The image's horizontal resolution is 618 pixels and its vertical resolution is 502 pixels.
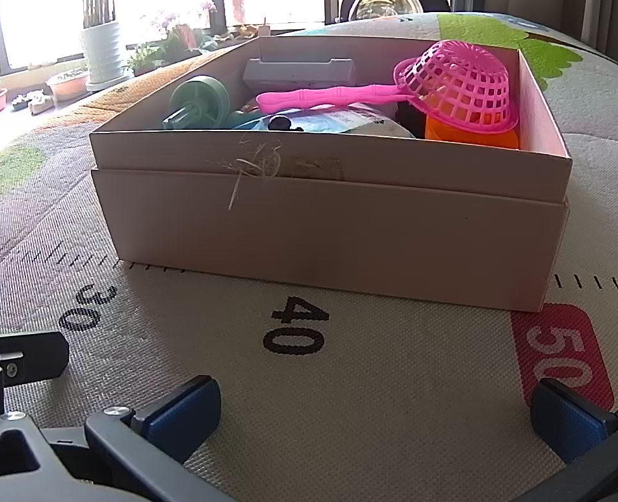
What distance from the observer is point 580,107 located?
0.34 meters

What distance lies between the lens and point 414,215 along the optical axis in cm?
16.4

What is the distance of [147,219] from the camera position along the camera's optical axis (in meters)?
0.21

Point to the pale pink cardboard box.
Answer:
[329,228]

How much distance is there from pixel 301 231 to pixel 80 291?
0.12 m

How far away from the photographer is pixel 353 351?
6.75 inches

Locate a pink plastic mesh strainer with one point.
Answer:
[461,87]

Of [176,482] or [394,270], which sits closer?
[176,482]

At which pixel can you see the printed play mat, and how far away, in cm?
(432, 366), 16.2 cm

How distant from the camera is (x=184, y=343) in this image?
182 millimetres

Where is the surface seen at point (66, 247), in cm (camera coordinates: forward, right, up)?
(24.9, -14.1, 0.3)

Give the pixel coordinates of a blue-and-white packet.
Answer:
[336, 119]

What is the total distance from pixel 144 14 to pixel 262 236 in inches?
112.04

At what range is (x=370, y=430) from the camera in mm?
143

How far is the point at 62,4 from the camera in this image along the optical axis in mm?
2693

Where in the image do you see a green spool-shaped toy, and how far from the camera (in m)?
(201, 100), 0.226 m

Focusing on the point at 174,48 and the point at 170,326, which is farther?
the point at 174,48

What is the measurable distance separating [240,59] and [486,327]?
9.70 inches

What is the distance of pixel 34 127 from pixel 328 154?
17.02 inches

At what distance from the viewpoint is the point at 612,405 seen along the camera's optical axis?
135mm

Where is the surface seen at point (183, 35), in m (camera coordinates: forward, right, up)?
(2.286, -0.697, 1.140)

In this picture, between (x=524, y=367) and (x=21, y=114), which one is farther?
(x=21, y=114)
